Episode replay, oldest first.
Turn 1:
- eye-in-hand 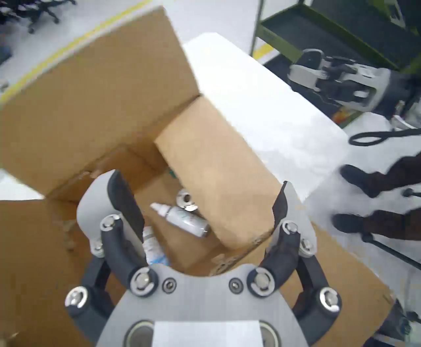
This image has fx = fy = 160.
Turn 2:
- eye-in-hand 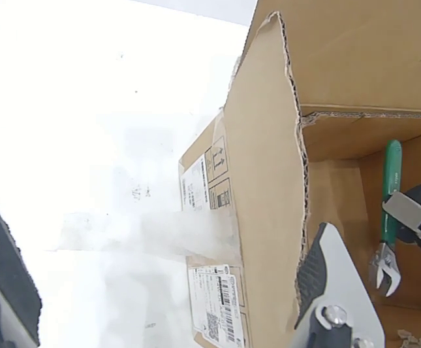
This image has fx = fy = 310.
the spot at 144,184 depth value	400 millimeters
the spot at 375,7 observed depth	260 millimeters
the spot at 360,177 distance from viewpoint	527 millimeters
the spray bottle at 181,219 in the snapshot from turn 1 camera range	332 millimeters
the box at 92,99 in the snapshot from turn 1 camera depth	211 millimeters
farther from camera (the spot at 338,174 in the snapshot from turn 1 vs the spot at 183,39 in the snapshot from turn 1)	the spot at 183,39 in the snapshot from turn 1
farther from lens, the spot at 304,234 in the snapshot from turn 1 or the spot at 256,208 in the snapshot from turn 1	the spot at 256,208 in the snapshot from turn 1
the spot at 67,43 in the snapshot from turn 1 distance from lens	1463 millimeters
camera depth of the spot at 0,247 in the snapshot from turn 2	85 millimeters
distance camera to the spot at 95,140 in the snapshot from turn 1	233 millimeters
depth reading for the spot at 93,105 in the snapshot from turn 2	400 millimeters
